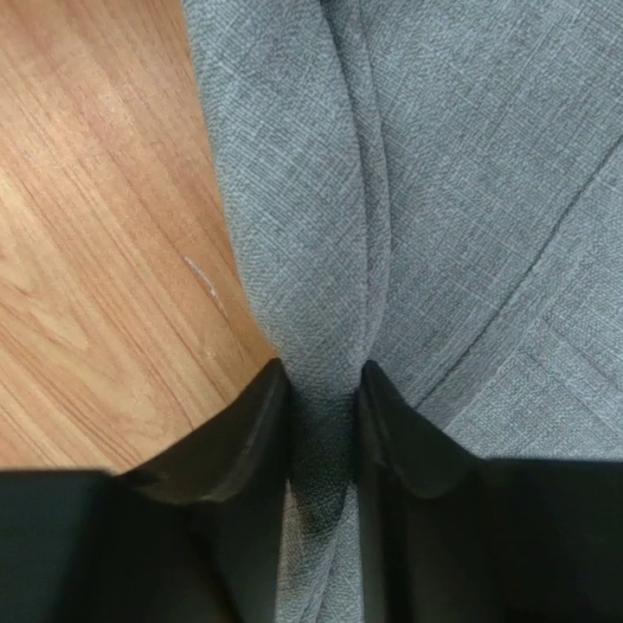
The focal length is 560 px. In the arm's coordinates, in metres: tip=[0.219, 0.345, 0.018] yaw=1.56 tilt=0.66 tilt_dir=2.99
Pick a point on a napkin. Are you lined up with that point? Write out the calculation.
Napkin: at (580, 195)
Where the gripper would land if lowered straight down: (317, 373)
Offset right in the picture ≈ 0.069 m
Offset up in the picture ≈ 0.046 m
Picture right, in the arm's axes = (cos(yaw), sin(yaw)) = (cos(1.56), sin(1.56)) = (0.011, 1.000)
Picture up, in the arm's axes = (-sin(yaw), cos(yaw)) = (-1.000, 0.011)
Move = offset right · picture right + offset up · picture up = 0.069 · (0.011, 1.000) + 0.046 · (-1.000, 0.011) = (-0.045, 0.070) m
Target = tip + move = (0.219, 0.345) + (-0.045, 0.070) = (0.174, 0.415) m
Distance to move = √((-0.045)² + 0.070²) = 0.083 m
Lined up (within 0.02 m)? 0.083 ≥ 0.02, so no
